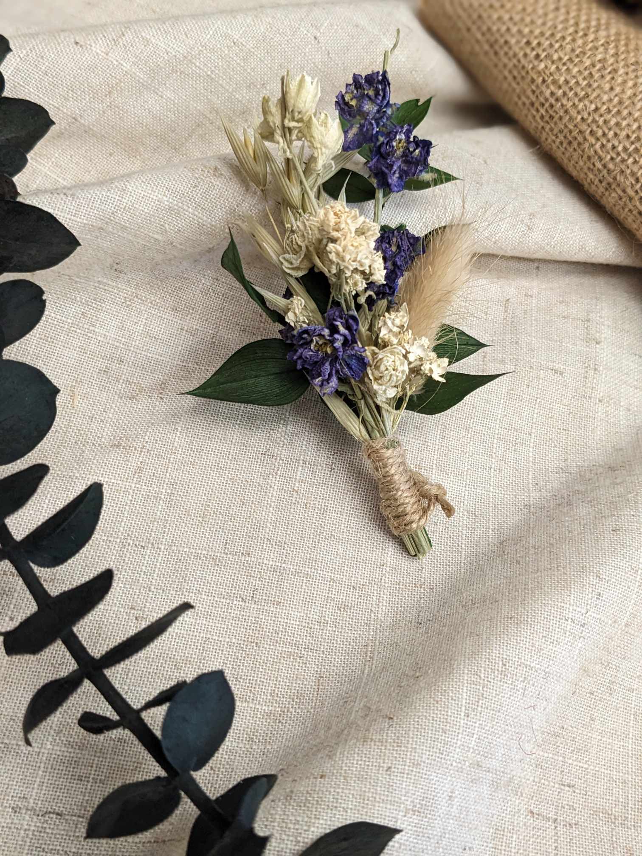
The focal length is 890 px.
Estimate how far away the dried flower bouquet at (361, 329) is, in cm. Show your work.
Edges: (397, 40), (423, 555)
Real size ≈ 13.0 cm
Size in the image = √((423 - 397)² + (555 - 40)²) = 516 px
Depth = focal length × real size / size in the image = 890 × 13.0 / 516 = 22.4 cm
